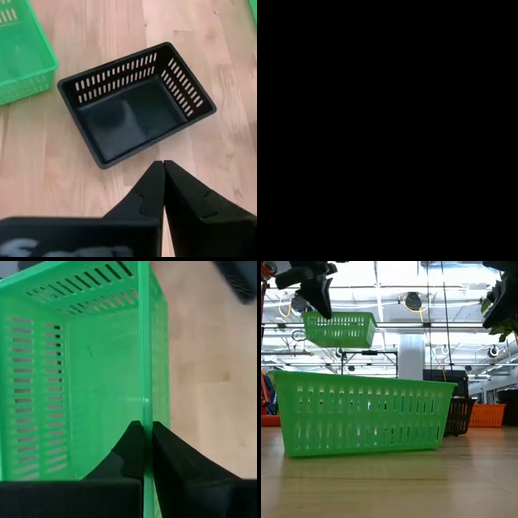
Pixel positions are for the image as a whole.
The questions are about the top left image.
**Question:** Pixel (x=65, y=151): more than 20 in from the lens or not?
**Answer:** No

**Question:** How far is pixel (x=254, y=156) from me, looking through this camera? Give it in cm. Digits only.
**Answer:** 31

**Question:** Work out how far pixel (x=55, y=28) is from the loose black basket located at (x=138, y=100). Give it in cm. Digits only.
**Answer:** 16

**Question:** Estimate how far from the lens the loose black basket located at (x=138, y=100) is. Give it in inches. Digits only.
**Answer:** 12

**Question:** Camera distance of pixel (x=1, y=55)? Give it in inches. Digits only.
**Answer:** 12

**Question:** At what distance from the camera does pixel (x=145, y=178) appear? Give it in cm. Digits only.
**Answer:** 8

